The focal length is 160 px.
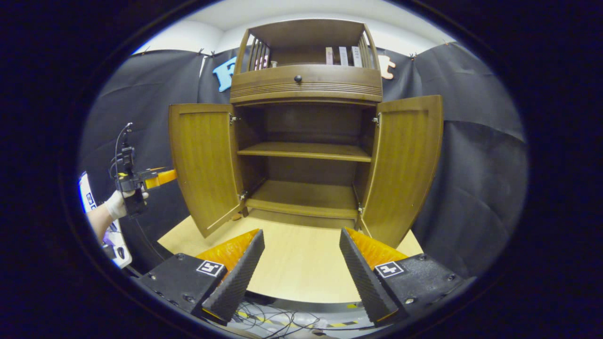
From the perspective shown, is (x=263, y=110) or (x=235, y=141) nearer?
(x=235, y=141)

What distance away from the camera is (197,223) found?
35.0 centimetres

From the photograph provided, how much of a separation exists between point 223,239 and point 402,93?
4.771ft

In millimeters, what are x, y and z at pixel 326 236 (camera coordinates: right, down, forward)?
(92, 275, 525)

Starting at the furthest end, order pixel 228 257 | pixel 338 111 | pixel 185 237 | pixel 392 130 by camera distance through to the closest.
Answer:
pixel 338 111
pixel 185 237
pixel 392 130
pixel 228 257

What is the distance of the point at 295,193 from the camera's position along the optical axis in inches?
27.73

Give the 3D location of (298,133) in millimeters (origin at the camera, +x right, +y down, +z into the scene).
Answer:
(-18, -222, 727)

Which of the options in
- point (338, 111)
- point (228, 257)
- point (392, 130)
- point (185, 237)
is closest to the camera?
point (228, 257)

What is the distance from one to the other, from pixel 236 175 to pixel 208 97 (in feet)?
2.54

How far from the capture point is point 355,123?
659 mm

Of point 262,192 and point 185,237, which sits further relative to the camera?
point 262,192

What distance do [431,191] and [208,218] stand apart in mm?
1352

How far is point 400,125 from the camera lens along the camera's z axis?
0.915ft

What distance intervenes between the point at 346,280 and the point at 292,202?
1.334 feet

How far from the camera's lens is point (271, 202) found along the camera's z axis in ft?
2.03

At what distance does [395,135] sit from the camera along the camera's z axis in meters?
0.30

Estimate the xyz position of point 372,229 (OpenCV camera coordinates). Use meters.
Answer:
(0.220, 0.198, 0.405)

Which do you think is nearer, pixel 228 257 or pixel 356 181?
pixel 228 257

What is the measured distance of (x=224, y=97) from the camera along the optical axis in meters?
0.83

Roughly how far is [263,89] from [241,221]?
0.59 m

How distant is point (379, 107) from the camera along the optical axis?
0.36 m

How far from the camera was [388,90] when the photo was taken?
79.9cm

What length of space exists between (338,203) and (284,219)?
0.25 meters
